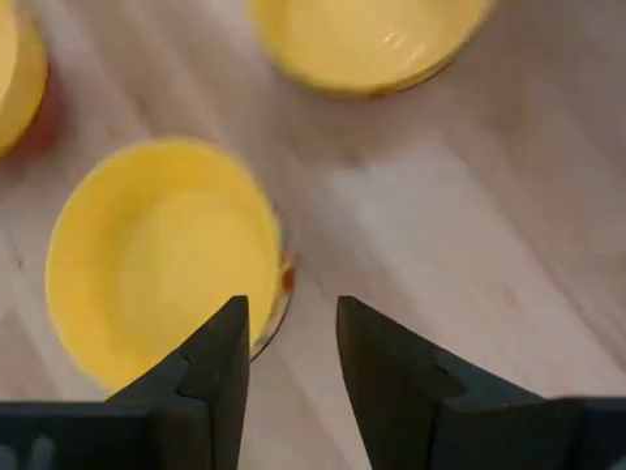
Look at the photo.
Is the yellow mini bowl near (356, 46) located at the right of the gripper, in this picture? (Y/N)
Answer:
Y
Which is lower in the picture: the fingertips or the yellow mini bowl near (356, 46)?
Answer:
the fingertips
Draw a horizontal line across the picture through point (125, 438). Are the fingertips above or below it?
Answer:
above
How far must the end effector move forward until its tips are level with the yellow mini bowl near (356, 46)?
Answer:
16.8 cm
